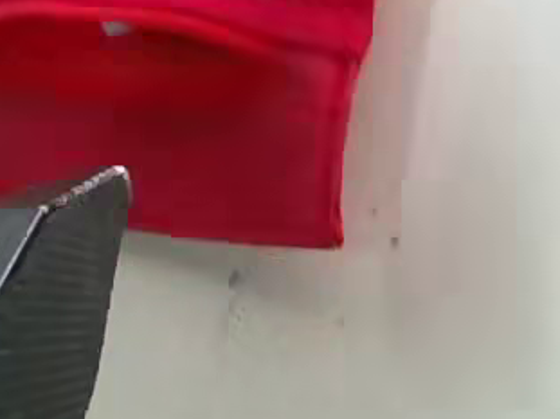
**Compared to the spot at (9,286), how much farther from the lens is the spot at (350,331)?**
4.1 inches

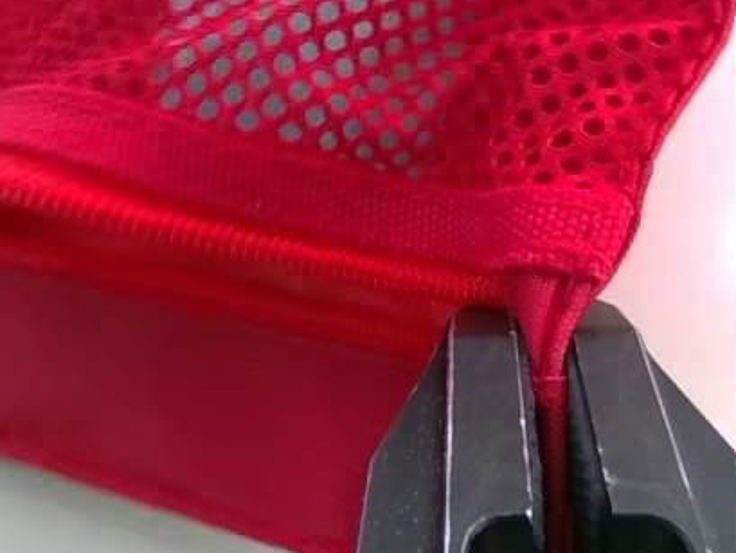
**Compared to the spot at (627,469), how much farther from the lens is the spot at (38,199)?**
1.8 inches

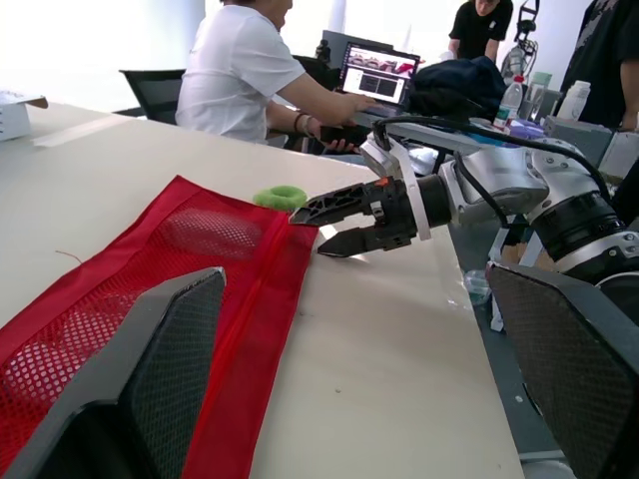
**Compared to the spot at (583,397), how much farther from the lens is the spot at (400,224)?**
10.8 inches

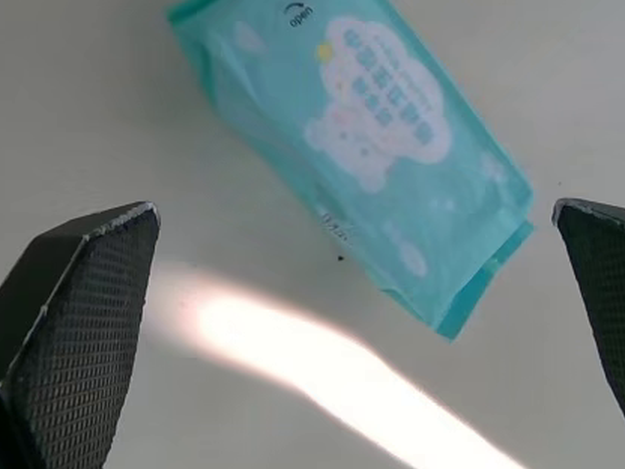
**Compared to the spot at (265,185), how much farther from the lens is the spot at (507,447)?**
1.1 inches

